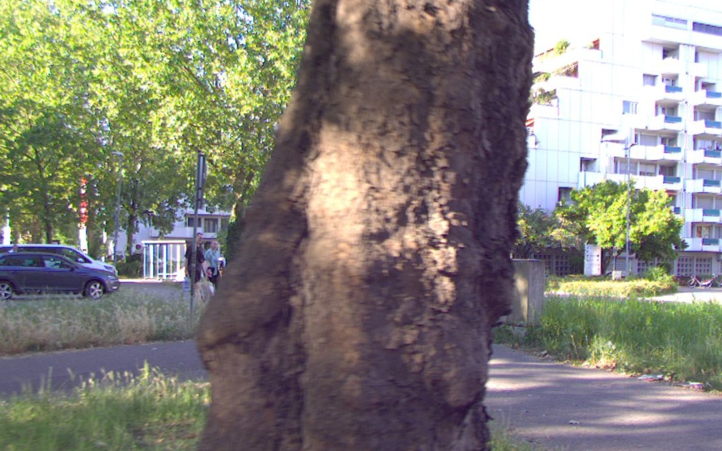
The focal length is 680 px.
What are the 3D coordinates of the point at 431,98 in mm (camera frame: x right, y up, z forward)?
(247, 431, 2446)

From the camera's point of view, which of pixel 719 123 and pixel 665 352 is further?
pixel 719 123

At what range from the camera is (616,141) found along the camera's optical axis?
210ft

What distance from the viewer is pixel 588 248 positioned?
180 ft

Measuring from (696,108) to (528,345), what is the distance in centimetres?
6516

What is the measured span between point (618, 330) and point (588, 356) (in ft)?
2.05

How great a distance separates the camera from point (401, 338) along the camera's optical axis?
37.4 feet

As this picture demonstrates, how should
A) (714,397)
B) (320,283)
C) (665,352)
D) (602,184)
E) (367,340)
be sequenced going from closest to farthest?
(320,283)
(714,397)
(665,352)
(367,340)
(602,184)

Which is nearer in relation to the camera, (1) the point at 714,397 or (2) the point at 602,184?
(1) the point at 714,397

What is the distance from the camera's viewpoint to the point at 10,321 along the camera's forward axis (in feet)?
29.0

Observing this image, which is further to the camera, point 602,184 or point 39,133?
point 602,184

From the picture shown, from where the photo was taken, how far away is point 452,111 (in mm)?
2445

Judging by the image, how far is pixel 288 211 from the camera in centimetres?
254

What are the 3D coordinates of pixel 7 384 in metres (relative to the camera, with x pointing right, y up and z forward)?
(-3.49, -1.51, 6.54)

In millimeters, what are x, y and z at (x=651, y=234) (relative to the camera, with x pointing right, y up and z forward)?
(23830, -767, 56795)

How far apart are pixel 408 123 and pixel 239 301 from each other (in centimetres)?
86

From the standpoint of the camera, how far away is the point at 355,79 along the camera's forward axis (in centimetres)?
249

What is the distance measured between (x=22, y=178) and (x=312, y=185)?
34163mm

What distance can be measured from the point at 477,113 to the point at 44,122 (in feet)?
108

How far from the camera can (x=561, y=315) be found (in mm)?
11332

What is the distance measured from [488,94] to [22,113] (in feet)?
123

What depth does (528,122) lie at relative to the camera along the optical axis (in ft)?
9.44

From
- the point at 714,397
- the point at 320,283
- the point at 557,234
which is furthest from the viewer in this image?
the point at 557,234
